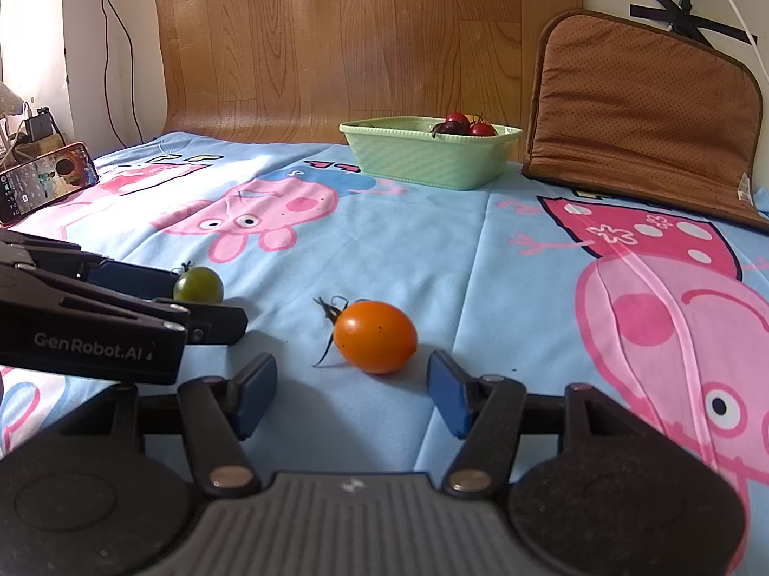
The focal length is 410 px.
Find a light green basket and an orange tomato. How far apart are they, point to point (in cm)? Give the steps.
Light green basket: at (391, 147), depth ≈ 38.2 cm
Orange tomato: at (376, 337), depth ≈ 15.8 cm
Offset in the image plane ≈ 14.9 cm
Depth offset = 38.2 - 15.8 = 22.4 cm
Straight-line distance = sqrt(offset in the image plane^2 + depth offset^2) = sqrt(14.9^2 + 22.4^2) = 26.9 cm
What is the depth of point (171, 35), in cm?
65.2
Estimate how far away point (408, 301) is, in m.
0.208
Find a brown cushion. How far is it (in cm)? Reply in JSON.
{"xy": [640, 112], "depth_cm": 41.7}
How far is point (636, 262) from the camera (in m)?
0.229
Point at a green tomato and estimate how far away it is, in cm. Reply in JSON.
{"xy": [198, 283], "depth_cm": 19.7}
